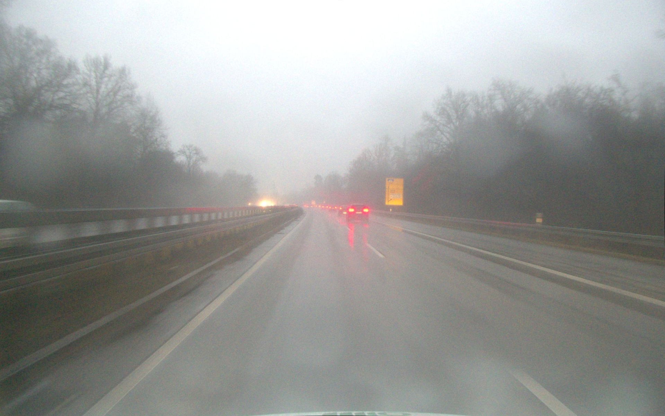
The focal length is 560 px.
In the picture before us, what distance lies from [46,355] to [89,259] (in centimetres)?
327

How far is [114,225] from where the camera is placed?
9979 millimetres

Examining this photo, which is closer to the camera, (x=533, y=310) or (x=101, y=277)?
(x=533, y=310)

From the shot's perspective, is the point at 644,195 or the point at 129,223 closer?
the point at 129,223

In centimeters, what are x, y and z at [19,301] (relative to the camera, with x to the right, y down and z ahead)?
(-447, 130, 785)

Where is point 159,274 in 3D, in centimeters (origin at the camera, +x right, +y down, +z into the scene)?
(-350, 129, 1096)

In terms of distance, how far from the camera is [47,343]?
555cm

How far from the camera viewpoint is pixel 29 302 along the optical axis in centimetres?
734

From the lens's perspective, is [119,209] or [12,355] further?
[119,209]

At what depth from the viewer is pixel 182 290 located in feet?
31.7

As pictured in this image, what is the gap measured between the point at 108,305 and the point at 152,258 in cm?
511

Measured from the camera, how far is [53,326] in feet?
20.6

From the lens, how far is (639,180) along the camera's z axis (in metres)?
28.8

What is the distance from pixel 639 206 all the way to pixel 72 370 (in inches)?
1163

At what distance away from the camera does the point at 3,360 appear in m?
4.92

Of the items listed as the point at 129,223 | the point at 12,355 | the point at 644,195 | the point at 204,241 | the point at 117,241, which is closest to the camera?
the point at 12,355

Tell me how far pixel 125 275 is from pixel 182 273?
1.07 metres

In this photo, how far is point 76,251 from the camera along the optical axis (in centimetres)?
885

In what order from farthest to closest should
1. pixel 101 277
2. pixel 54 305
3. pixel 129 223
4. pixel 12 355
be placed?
pixel 129 223 → pixel 101 277 → pixel 54 305 → pixel 12 355

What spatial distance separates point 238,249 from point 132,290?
8.13m

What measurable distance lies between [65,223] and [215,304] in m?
2.43

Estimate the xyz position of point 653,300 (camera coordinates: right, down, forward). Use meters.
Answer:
(5.39, 1.56, 9.56)

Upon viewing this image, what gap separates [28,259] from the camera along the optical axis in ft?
23.4
